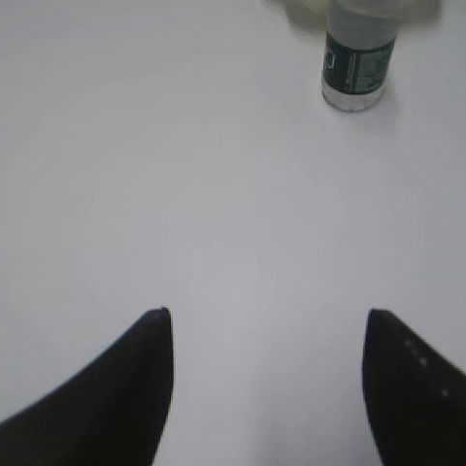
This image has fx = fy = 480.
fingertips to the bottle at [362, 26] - right 7.8 cm; up 7.6 cm; forward 29.7 cm
